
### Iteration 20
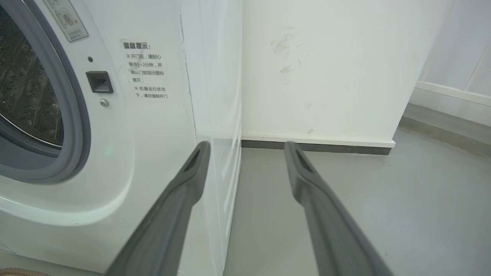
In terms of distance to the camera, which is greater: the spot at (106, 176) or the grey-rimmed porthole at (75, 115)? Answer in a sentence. Given the spot at (106, 176) and the grey-rimmed porthole at (75, 115), the farther one from the lens is the spot at (106, 176).
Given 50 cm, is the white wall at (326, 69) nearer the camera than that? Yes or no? no

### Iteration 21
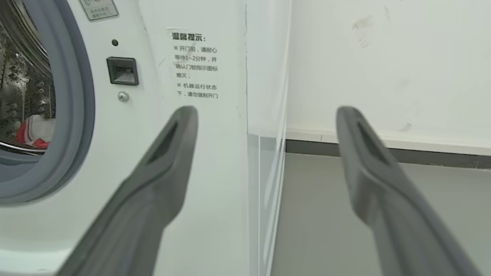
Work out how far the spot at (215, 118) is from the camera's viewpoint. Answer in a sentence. The camera depth at the spot at (215, 118) is 25.6 cm.
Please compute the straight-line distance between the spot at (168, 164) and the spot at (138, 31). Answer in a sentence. Going straight from the spot at (168, 164) to the spot at (138, 31) covers 19.1 cm.
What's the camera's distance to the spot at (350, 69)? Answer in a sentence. From where the picture was taken, the spot at (350, 69) is about 84.5 cm away.
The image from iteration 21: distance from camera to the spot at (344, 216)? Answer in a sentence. The camera's distance to the spot at (344, 216) comes out to 80.5 cm.
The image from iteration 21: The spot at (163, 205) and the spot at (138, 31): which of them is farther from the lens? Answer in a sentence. Between the spot at (163, 205) and the spot at (138, 31), the one lying at greater depth is the spot at (138, 31).

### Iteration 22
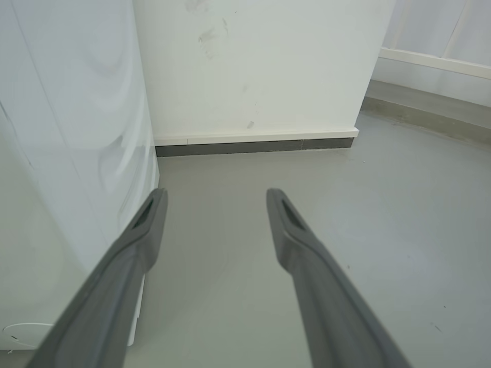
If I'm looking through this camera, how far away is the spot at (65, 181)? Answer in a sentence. From where the picture was taken, the spot at (65, 181) is about 19.7 cm away.
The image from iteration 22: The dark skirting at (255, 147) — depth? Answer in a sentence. From where the picture was taken, the dark skirting at (255, 147) is about 88.7 cm away.
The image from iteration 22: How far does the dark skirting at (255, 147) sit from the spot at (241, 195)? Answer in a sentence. The spot at (241, 195) and the dark skirting at (255, 147) are 22.8 cm apart.
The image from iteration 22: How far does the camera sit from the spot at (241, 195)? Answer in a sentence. The photo places the spot at (241, 195) at a depth of 73.2 cm.
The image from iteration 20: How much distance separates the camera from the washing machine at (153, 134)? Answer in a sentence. The camera's distance to the washing machine at (153, 134) comes out to 19.3 cm.
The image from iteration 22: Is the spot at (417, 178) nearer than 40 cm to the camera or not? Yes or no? no
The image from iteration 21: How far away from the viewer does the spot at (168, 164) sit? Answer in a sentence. The depth of the spot at (168, 164) is 8.8 cm.
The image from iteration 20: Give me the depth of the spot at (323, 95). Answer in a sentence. The camera sees the spot at (323, 95) at a depth of 76.6 cm.
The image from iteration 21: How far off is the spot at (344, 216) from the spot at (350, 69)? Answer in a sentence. The distance of the spot at (350, 69) from the spot at (344, 216) is about 34.3 cm.
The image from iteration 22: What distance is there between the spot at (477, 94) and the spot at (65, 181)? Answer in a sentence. A straight line from the spot at (477, 94) to the spot at (65, 181) would be 162.9 cm long.
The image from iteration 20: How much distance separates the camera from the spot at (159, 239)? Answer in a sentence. The spot at (159, 239) lies at roughly 6.0 cm from the camera.
